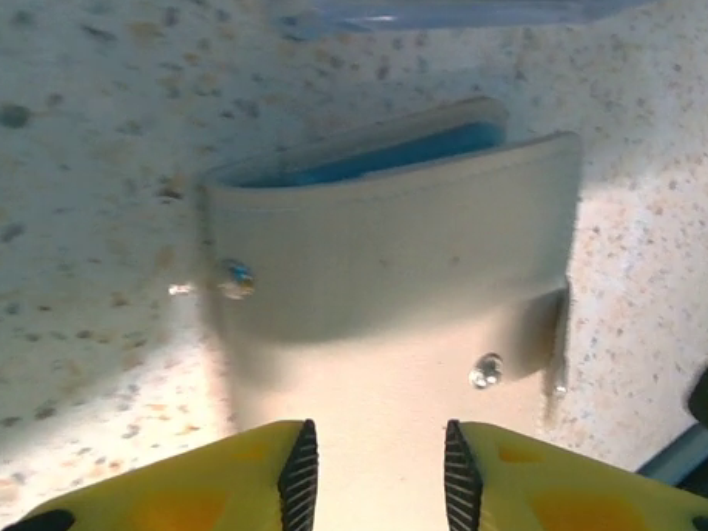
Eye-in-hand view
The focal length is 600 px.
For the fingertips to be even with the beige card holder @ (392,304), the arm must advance 0.025 m.
